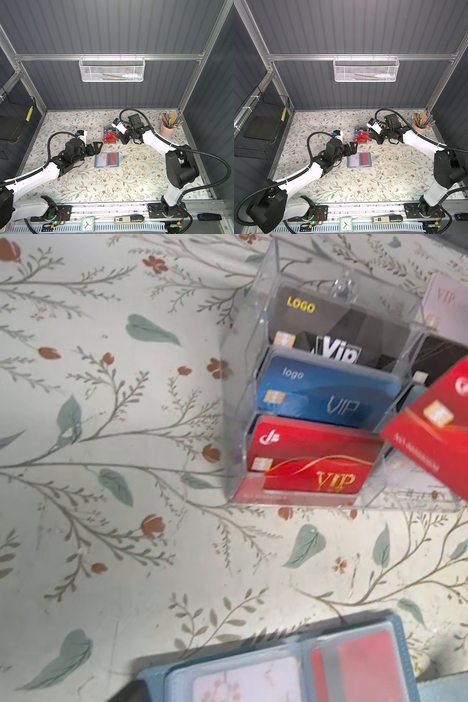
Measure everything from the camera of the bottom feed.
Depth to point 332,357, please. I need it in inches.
9.5
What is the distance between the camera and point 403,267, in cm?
42.9
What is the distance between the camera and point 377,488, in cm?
30.0
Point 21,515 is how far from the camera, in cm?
23.2
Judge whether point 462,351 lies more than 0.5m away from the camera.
no
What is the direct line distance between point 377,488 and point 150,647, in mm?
175
